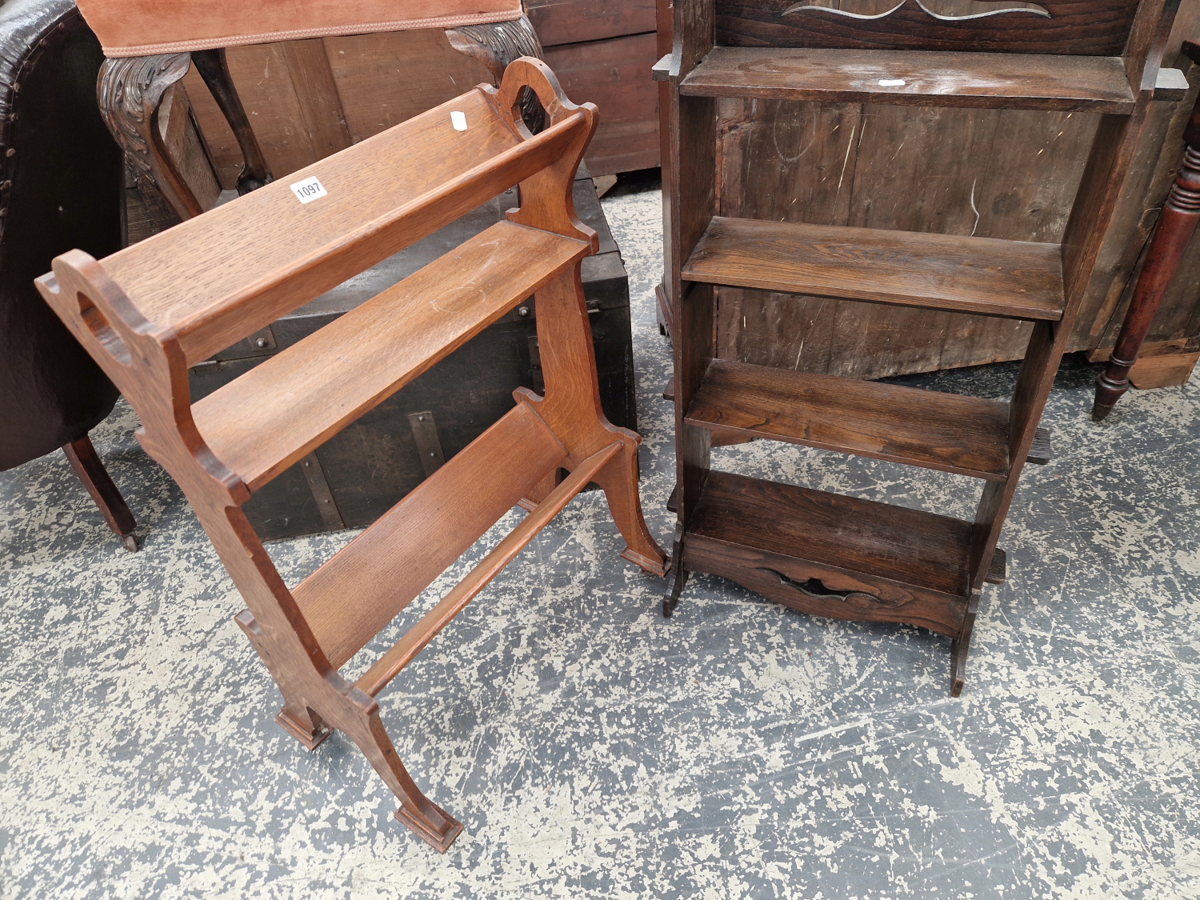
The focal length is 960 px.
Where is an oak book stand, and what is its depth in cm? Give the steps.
Location: (362, 370)
Edge pixels: (307, 742), (415, 118)
Size in pixels = sqrt((415 - 307)^2 + (742 - 118)^2) = 633 px
Physical size ≈ 68.0 cm
Depth = focal length * physical size / size in pixels = 960 * 68.0 / 633 = 103.1 cm
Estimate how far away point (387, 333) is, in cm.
101.4
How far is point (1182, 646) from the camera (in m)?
1.26
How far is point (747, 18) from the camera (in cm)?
100.0
